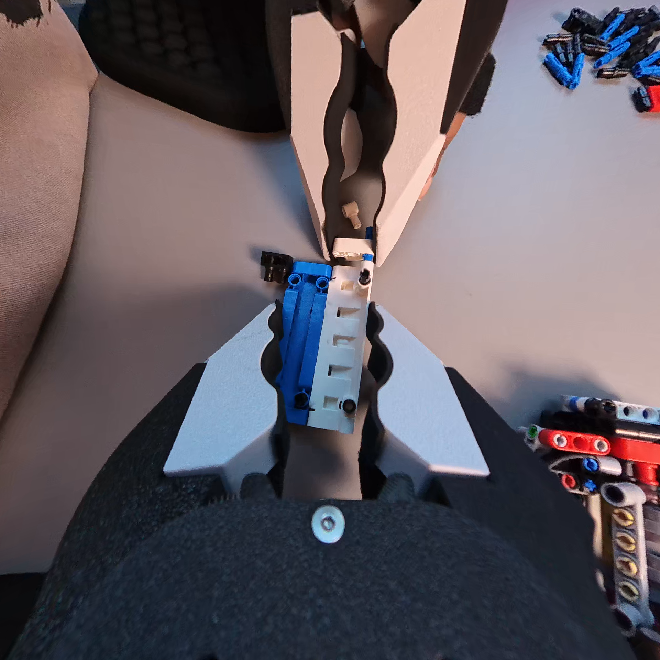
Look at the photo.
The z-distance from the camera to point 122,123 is 194 mm.
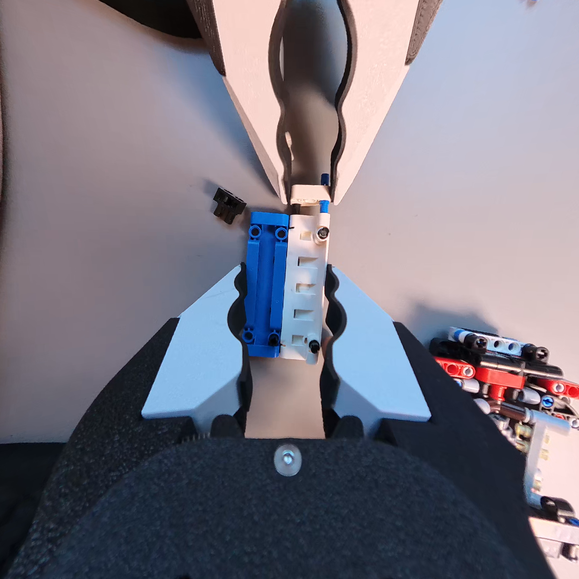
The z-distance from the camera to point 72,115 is 153 mm.
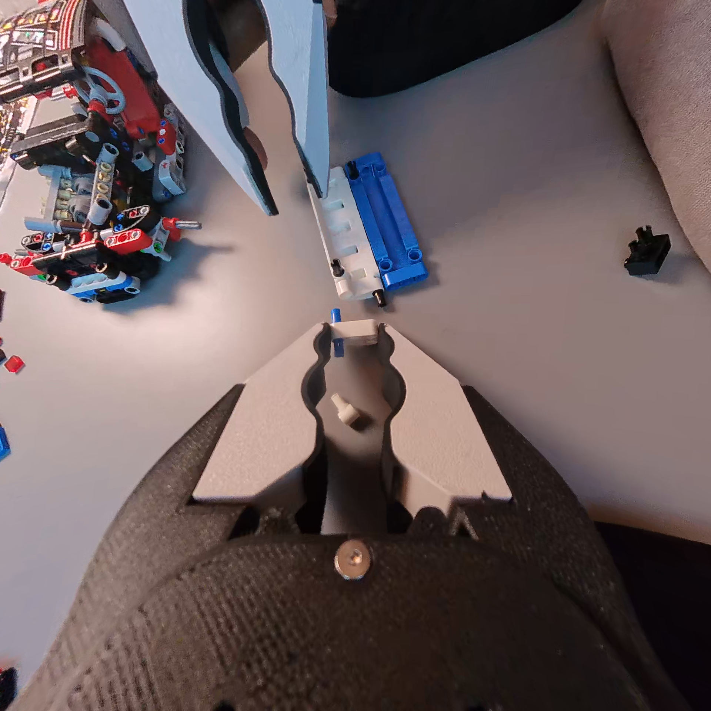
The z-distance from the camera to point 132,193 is 193 mm.
